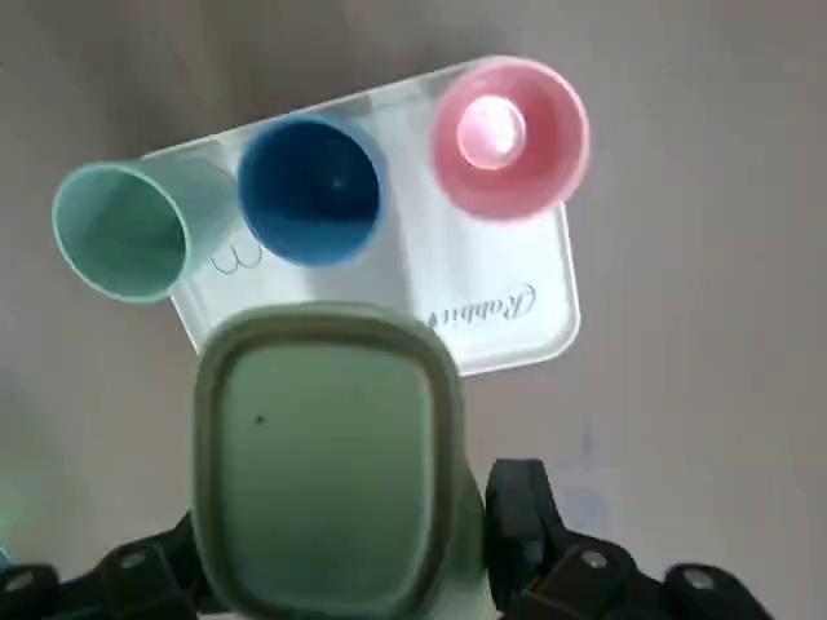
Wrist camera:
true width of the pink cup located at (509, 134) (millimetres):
76
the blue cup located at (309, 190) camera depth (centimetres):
34.3
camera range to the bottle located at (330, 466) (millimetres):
97
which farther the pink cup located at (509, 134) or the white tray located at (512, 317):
white tray
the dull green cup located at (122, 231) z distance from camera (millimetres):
319
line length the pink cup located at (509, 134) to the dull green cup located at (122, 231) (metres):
0.261
